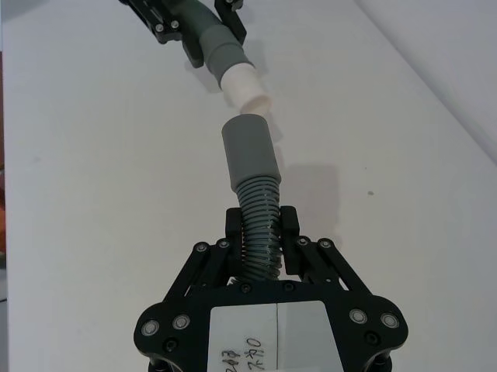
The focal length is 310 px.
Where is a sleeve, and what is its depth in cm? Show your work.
Location: (248, 151)
Edges: (226, 156), (272, 145)
Span in pixels = √((272 - 226)² + (156 - 145)²) = 47 px
Physical span ≈ 2.7 cm
Depth = focal length · physical span / span in pixels = 310 · 2.7 / 47 = 17.8 cm
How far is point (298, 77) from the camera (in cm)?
34.6
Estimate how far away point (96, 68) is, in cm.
35.0
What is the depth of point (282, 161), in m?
0.296
